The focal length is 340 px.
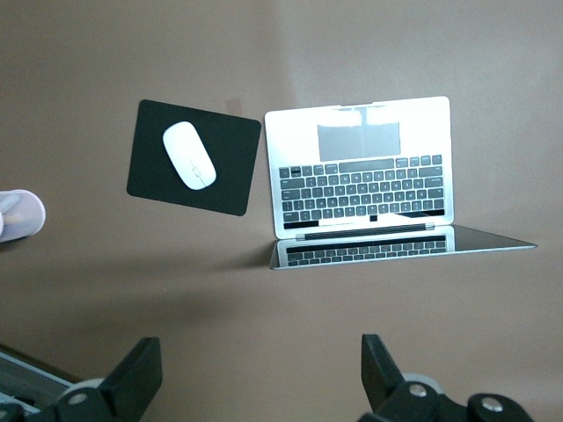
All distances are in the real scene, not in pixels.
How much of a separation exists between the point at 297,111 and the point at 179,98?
0.20m

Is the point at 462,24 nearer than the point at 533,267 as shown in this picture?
Yes

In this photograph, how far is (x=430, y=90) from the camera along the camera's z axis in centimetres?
55.8

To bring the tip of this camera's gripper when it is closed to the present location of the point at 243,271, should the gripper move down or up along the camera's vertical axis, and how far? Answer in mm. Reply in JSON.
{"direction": "down", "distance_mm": 35}

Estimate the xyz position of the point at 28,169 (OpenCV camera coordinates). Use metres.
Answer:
(-0.434, -0.077, 0.574)

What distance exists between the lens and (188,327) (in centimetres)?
59.9

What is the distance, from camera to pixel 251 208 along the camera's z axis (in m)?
0.58

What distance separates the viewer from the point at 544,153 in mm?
567

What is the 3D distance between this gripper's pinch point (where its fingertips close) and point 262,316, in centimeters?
44.9

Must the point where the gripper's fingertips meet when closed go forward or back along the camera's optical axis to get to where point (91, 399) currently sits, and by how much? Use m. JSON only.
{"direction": "back", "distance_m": 0.061}

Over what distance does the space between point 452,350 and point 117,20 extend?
0.80m

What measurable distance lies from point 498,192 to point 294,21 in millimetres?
443

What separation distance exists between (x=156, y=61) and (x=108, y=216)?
27.1cm

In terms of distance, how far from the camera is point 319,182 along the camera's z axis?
56.8cm

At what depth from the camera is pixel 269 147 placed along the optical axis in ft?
1.85

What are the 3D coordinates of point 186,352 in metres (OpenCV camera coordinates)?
(-0.175, 0.245, 0.603)

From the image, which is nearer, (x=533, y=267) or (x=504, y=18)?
(x=504, y=18)

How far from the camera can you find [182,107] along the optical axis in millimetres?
562

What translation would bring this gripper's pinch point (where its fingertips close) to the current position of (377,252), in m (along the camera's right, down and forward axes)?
(0.133, -0.012, 0.283)

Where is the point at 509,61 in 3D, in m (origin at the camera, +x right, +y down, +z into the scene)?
(0.369, -0.250, 0.553)

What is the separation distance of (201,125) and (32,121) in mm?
284

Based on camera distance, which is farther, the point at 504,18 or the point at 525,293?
the point at 525,293

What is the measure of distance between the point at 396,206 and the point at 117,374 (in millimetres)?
520

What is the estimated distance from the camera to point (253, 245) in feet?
1.92

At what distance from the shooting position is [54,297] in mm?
595
